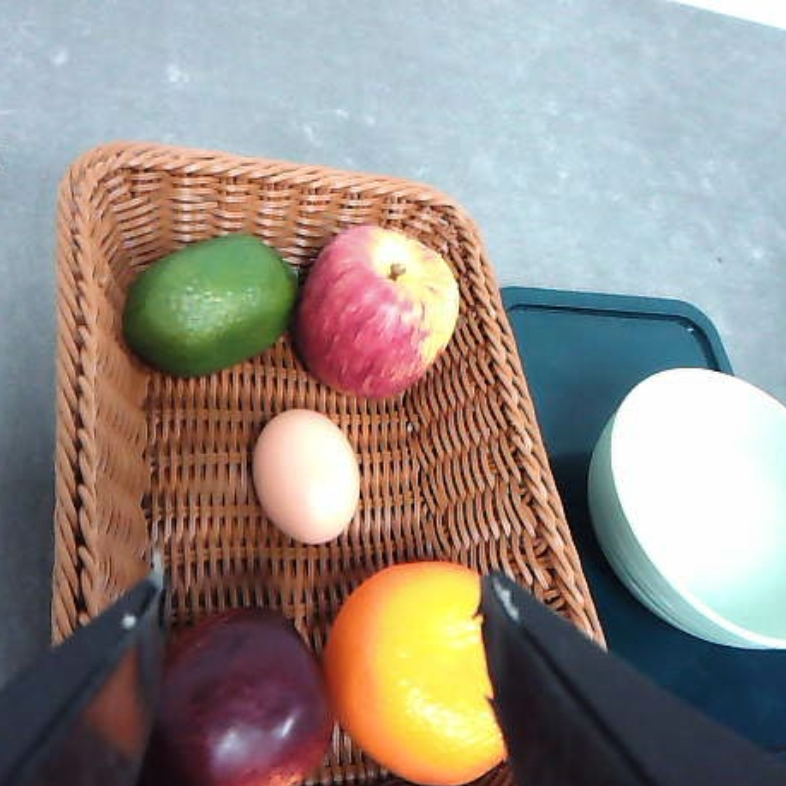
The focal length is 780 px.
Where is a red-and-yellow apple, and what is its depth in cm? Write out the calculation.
Pixel: (377, 309)
Endpoints: (334, 387), (415, 239)
Size in the image = √((415 - 334)² + (387 - 239)²) = 169 px
Physical size ≈ 7.6 cm
Distance = focal length · physical size / size in the image = 780 · 7.6 / 169 = 35.1 cm
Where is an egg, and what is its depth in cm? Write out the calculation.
Pixel: (305, 478)
Endpoints: (306, 410), (306, 543)
Size in the image = 543 - 410 = 133 px
Physical size ≈ 5.6 cm
Distance = focal length · physical size / size in the image = 780 · 5.6 / 133 = 32.8 cm
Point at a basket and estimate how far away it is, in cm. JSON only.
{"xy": [107, 430], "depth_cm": 29.4}
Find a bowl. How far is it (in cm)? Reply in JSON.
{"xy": [730, 504], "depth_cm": 42.1}
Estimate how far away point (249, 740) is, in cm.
23.9
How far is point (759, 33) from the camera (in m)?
0.732
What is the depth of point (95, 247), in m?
0.322
